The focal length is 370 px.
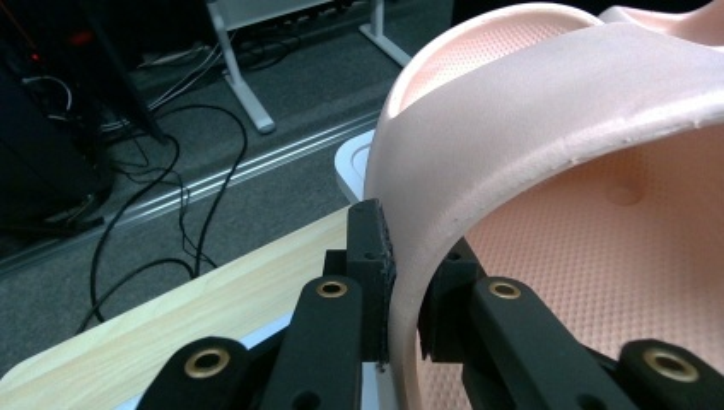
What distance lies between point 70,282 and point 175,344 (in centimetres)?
104.9

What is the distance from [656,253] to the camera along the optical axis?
15.6cm

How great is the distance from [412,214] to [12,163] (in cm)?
137.6

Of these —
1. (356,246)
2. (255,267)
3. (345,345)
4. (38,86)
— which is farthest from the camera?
(38,86)

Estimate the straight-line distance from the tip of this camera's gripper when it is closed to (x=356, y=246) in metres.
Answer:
0.03

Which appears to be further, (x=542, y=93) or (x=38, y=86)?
(x=38, y=86)

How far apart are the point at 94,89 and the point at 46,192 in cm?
53.3

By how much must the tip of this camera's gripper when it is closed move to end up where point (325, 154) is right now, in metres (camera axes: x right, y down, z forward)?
(-0.148, -0.199, 1.288)

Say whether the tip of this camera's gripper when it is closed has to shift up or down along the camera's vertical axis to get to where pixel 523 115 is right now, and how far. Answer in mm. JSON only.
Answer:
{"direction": "up", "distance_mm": 25}

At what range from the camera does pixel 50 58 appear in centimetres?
135.6

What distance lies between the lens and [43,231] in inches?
45.52

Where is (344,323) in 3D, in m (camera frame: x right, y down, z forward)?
(-0.003, 0.020, 0.061)

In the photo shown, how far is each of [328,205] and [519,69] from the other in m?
1.19

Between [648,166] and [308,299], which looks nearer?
[308,299]

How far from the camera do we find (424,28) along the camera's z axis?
196.3cm

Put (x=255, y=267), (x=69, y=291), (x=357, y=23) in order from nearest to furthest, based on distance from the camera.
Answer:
(x=255, y=267)
(x=69, y=291)
(x=357, y=23)

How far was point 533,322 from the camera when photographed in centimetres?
6.2

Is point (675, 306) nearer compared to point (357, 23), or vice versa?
point (675, 306)

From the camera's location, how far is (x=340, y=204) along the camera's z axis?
1.26m

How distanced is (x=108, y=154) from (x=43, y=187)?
333 mm

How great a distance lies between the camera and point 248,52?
1.84 m

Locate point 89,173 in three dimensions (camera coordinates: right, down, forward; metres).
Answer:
(-0.884, -0.104, 1.193)

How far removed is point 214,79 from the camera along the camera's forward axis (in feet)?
5.62

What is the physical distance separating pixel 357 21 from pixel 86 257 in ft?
5.46

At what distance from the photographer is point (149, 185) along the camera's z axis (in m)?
1.33

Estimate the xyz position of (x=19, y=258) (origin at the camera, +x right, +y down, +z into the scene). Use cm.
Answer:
(-108.0, 16.9, 116.1)

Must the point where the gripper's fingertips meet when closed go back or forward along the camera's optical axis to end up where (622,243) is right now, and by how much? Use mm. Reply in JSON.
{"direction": "forward", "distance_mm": 48}
